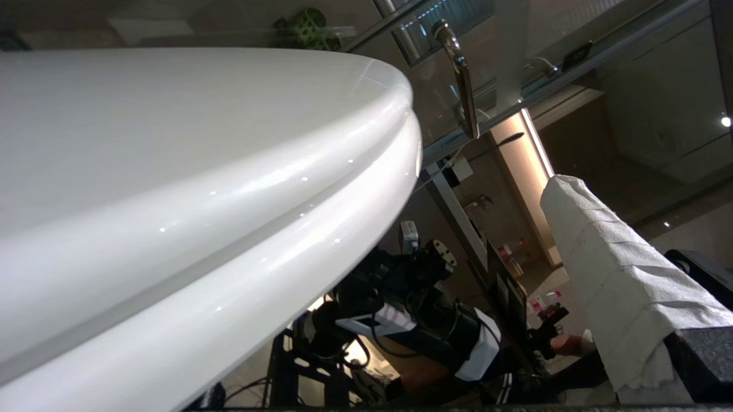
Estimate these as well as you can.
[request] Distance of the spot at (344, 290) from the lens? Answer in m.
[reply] 0.611 m
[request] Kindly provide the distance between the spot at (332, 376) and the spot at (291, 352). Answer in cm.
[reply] 8.9 cm
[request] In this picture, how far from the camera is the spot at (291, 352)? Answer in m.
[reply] 0.627 m
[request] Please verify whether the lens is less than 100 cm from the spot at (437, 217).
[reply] No
